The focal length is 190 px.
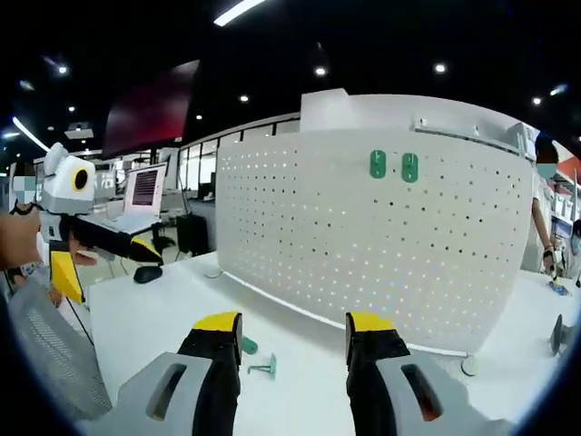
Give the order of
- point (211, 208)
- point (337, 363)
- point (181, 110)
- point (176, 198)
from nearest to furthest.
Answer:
point (337, 363), point (181, 110), point (211, 208), point (176, 198)

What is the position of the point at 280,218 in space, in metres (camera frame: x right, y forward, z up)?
(-0.026, 0.390, 0.013)

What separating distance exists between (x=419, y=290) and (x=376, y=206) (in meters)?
0.16

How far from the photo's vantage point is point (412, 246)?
0.25 metres

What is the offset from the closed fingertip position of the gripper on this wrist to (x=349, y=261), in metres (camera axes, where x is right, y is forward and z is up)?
(0.085, 0.192, -0.007)

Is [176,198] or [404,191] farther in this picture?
[176,198]

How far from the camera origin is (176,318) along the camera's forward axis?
1.027 ft

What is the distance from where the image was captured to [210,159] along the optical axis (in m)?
4.87

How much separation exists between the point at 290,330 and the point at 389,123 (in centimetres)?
279.7

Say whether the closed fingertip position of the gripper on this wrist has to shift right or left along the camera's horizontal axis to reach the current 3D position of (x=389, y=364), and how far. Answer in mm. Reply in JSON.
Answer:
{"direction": "right", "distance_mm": 23}

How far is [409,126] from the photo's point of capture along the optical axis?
2.03 metres

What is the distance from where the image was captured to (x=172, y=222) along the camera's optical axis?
12.872 feet

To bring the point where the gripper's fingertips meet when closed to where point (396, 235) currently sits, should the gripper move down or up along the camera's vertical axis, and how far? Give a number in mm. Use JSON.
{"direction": "up", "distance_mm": 39}

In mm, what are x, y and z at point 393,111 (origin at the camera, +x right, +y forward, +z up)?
(1414, 2099, 1610)

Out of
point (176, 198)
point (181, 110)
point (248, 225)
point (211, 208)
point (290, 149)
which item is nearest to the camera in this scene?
point (290, 149)

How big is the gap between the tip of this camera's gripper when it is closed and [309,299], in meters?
0.27

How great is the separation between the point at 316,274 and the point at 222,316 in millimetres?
282

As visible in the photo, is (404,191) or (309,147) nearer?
(404,191)

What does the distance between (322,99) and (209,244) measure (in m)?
2.74

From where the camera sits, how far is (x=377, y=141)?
10.24 inches

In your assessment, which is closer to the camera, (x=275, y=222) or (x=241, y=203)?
(x=275, y=222)

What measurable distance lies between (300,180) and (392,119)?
2653 mm

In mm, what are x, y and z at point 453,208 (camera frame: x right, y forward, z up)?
(235, 209, 24)

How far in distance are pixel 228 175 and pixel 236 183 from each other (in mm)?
41

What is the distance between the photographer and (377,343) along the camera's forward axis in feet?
0.21

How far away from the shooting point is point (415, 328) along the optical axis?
257 mm

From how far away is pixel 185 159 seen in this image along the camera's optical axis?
522.2cm
